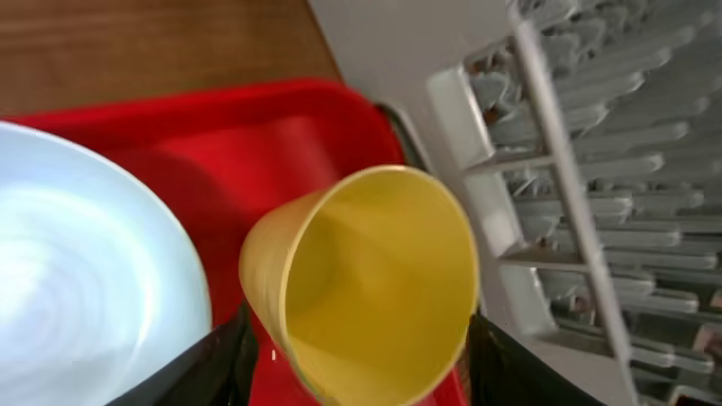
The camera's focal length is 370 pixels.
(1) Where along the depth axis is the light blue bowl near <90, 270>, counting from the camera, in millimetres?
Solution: 139 millimetres.
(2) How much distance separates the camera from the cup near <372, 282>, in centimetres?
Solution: 16.1 centimetres.
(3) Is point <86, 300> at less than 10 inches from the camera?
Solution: Yes.
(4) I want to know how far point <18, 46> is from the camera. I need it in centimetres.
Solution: 13.4 centimetres.
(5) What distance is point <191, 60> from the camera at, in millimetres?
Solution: 165 millimetres.
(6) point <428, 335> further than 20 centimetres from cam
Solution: No.
